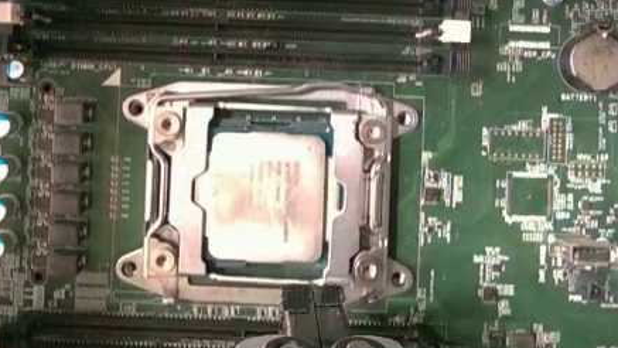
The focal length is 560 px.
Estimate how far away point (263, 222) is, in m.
0.19
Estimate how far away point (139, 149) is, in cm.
19.6
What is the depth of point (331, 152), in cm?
19.1
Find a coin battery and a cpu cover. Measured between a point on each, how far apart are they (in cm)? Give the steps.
Coin battery: pixel (597, 55), depth: about 19.3 cm
Cpu cover: pixel (352, 194), depth: about 19.0 cm
Gap in the image plane: about 9.8 cm
Depth gap = 19.3 - 19.0 = 0.3 cm
Straight-line distance = sqrt(gap in the image plane^2 + depth gap^2) = sqrt(9.8^2 + 0.3^2) = 9.8 cm
